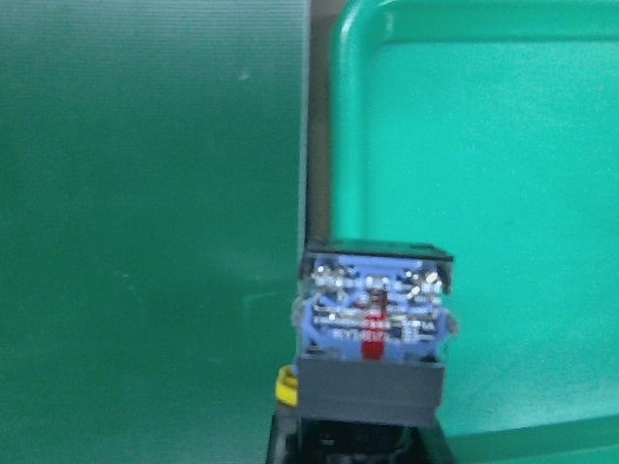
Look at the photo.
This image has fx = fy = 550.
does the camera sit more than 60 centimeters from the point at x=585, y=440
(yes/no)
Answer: no
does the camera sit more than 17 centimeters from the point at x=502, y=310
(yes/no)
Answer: yes
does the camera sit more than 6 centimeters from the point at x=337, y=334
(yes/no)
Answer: yes
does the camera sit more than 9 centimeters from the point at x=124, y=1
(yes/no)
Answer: yes
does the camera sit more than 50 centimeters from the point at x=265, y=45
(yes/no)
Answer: no
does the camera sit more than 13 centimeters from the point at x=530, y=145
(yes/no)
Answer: yes
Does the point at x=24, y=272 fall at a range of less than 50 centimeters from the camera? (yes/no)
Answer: yes
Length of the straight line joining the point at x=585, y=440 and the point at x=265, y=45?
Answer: 25.5 centimeters
